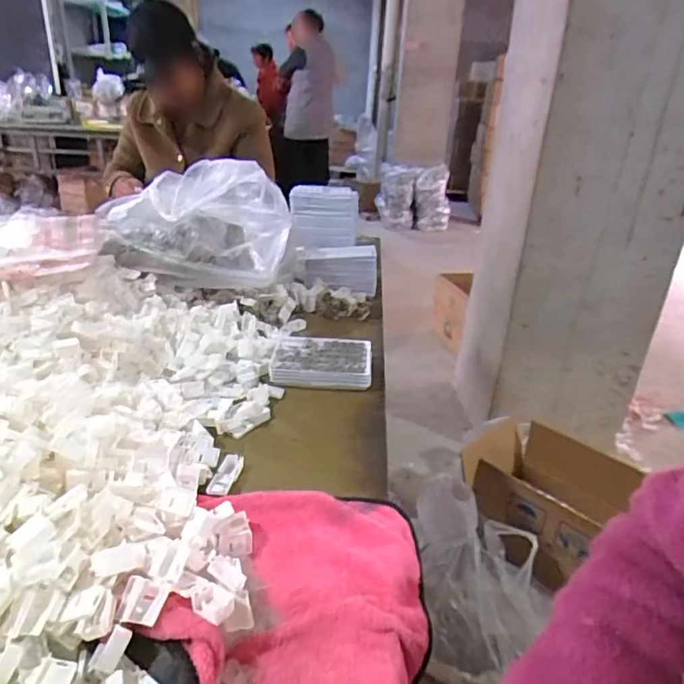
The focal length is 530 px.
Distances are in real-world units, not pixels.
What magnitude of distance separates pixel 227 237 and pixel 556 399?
1.285 metres

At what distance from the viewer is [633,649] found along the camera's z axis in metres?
0.261

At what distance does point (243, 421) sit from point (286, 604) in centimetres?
23.5

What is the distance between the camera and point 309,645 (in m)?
0.366

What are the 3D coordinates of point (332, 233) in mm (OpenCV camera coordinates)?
(-18, -219, 1070)

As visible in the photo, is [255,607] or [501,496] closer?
[255,607]

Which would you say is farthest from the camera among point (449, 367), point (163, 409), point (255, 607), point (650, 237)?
point (449, 367)

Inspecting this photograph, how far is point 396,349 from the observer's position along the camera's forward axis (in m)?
2.412

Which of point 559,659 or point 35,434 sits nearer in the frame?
point 559,659

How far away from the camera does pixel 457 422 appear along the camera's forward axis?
1992 millimetres

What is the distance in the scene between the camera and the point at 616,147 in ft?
4.651

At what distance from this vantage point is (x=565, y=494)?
1261 millimetres

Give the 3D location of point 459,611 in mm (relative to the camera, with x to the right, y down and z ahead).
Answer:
(234, 539, 1057)

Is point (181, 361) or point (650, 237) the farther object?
point (650, 237)

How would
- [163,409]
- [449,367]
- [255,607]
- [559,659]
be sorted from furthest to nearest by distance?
[449,367] > [163,409] > [255,607] > [559,659]

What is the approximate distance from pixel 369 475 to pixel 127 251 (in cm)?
47.8

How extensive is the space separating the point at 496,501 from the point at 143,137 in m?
1.238

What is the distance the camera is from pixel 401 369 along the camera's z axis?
2.245m

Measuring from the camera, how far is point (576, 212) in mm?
1472

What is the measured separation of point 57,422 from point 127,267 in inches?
15.80

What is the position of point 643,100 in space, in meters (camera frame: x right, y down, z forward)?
(0.810, -0.648, 1.421)

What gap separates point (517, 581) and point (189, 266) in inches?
33.97

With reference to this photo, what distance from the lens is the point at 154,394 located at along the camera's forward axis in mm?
579
